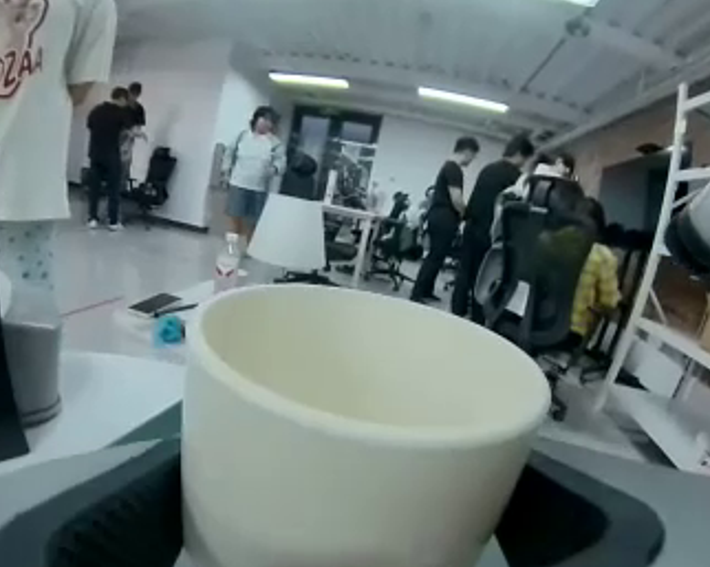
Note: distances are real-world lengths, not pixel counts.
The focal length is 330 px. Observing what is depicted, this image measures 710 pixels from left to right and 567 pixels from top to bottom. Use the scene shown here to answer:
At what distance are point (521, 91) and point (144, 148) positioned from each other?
523.0 cm

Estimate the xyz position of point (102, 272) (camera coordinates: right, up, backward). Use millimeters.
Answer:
(-1887, 80, -2124)

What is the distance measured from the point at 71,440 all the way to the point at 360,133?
17.184 ft

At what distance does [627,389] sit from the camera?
1.692 metres

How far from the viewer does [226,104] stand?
12.954 feet

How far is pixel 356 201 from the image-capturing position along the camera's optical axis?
3218mm

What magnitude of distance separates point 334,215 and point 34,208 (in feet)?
9.292

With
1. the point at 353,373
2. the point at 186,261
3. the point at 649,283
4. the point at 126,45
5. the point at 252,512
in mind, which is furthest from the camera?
the point at 126,45

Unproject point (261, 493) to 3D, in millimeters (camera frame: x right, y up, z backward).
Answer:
(-22, -51, -72)

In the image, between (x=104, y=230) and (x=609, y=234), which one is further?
(x=104, y=230)

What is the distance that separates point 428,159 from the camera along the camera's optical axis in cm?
489.0

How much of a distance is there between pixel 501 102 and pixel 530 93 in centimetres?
68.5

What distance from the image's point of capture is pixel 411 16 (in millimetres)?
2837

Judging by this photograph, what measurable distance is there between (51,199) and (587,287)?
2056 millimetres

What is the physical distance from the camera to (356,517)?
70 mm

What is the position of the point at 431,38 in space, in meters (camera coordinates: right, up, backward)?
(0.877, 2.743, -3.209)

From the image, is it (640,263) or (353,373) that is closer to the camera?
(353,373)

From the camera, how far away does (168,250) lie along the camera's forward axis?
3.135 m

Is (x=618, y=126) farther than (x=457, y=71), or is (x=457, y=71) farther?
(x=457, y=71)

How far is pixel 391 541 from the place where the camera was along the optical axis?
0.237 feet

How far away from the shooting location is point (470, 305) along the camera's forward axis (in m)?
2.790

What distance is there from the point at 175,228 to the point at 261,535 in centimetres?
489.0

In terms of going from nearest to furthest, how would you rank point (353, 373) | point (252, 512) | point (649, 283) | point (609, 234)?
1. point (252, 512)
2. point (353, 373)
3. point (649, 283)
4. point (609, 234)
